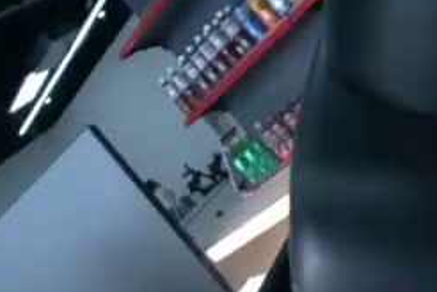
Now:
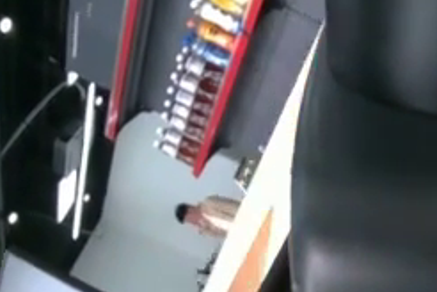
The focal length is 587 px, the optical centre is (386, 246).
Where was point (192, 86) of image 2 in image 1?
[220, 44]
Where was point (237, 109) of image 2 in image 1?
[251, 80]
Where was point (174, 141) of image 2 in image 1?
[180, 86]
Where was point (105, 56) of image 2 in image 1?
out of view
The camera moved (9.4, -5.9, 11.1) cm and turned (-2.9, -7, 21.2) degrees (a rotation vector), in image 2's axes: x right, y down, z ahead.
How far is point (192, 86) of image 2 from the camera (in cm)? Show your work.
Match in image 1: (220, 44)
Lens distortion: small
Corrected for the turn = (220, 44) rotated by (2.9, 7, -21.2) degrees = (226, 78)
Disparity in x = 226 − 192 = 34 px
Pixels from centre = 226 − 386 = -160 px
Depth = (focal length × move right − pixels from centre × move ahead) ÷ disparity = (587 × 9.4 − (-160) × 11.1) ÷ 34 = (5517.8 − (-1776)) ÷ 34 = 7293.8 ÷ 34 = 214.5 cm
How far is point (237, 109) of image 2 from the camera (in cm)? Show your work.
Match in image 1: (251, 80)
Lens distortion: small
Corrected for the turn = (251, 80) rotated by (2.9, 7, -21.2) degrees = (267, 100)
Disparity in x = 267 − 237 = 30 px
Pixels from centre = 267 − 386 = -119 px
Depth = (focal length × move right − pixels from centre × move ahead) ÷ disparity = (587 × 9.4 − (-119) × 11.1) ÷ 30 = (5517.8 − (-1320.9)) ÷ 30 = 6838.7 ÷ 30 = 228.0 cm
